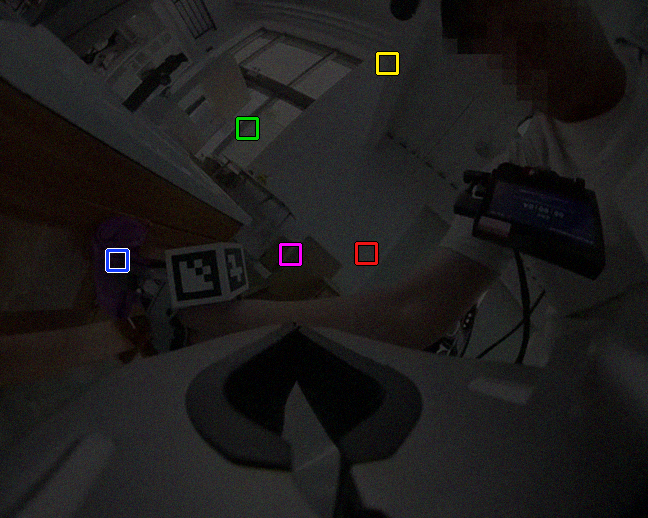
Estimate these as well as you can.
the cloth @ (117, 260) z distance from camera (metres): 0.17
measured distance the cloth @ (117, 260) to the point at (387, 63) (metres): 5.07
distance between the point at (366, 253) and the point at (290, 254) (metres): 1.08
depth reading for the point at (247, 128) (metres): 3.10
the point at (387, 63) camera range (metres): 2.80
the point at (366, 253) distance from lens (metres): 2.79
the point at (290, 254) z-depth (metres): 2.70
